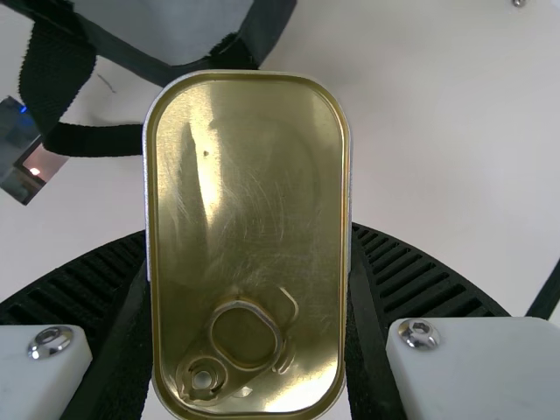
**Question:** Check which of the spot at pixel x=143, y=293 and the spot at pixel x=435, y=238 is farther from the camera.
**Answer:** The spot at pixel x=435, y=238

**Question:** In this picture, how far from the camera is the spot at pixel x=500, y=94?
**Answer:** 31.4 cm

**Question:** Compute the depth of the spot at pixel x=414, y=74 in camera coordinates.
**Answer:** 30.7 cm

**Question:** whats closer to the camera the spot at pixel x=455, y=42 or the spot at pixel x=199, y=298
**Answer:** The spot at pixel x=199, y=298

